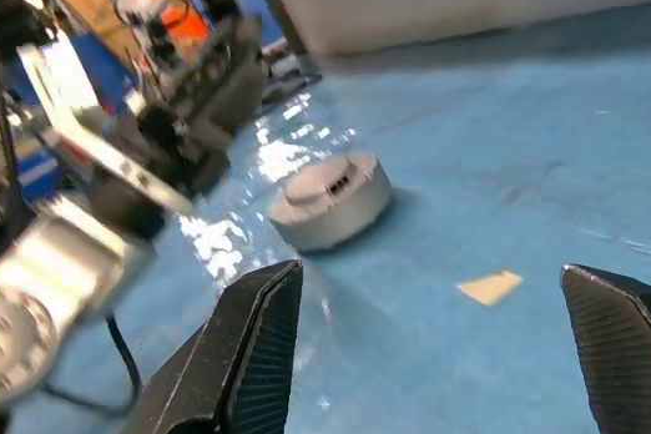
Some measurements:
The lid has a width of 9.2 centimeters.
A gripper closing on the motor housing needs an opening of about 9.2 centimeters.
